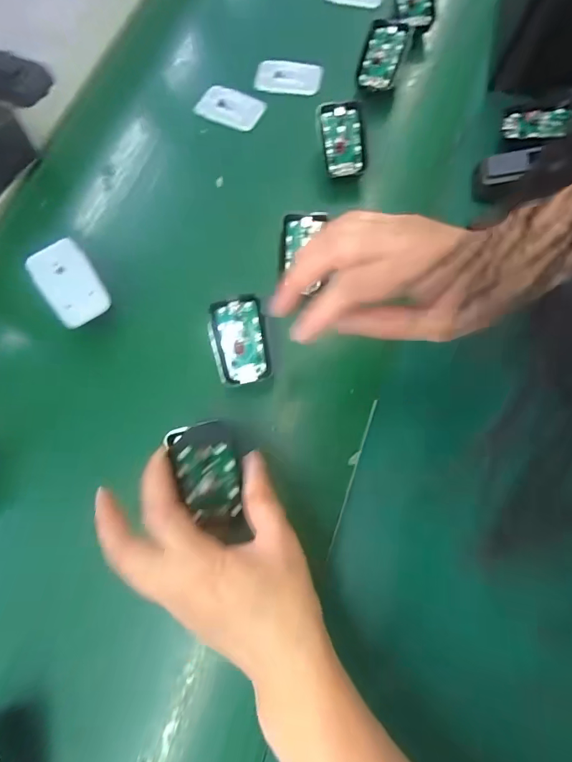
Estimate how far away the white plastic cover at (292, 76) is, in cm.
44.5
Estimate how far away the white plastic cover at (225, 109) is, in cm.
43.3
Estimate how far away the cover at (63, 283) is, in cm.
34.1
